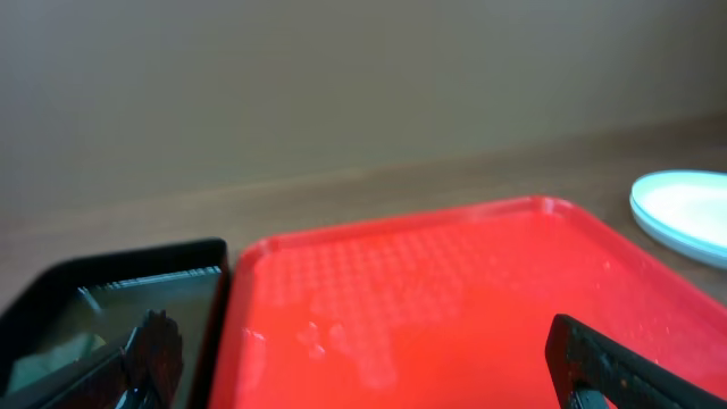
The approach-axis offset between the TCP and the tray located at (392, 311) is 18.8 cm.
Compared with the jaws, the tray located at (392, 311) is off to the right.
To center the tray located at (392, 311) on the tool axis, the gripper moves 2.6 cm to the right and 16.2 cm down.
